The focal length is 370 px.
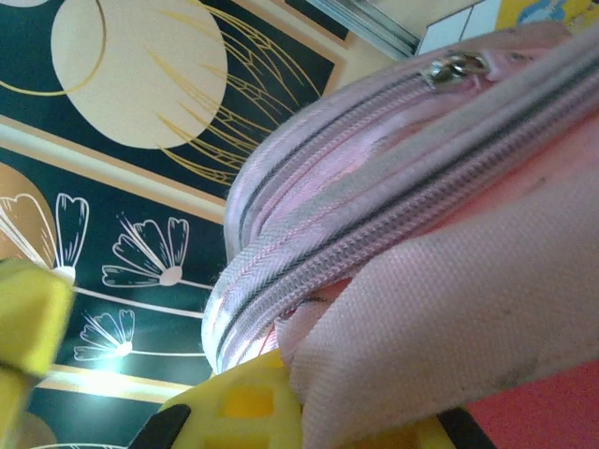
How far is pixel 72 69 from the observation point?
1.748 ft

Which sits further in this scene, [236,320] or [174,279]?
[174,279]

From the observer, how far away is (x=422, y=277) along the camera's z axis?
6.0cm

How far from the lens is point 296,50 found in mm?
645

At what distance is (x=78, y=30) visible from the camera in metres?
0.527

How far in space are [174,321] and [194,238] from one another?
15.4cm

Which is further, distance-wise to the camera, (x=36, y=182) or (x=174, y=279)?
(x=174, y=279)

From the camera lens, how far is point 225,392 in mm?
68

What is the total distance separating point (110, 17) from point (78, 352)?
526mm

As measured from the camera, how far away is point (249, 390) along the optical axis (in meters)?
0.070

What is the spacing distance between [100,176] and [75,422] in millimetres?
417

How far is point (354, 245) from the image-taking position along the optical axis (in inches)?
3.22

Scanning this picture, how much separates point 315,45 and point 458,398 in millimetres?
695

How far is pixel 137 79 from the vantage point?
0.566 meters

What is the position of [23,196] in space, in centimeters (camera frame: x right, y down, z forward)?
(-40.4, -4.6, 53.7)

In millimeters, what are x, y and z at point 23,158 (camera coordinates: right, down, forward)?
(-399, -101, 530)

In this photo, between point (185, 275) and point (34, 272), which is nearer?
point (34, 272)
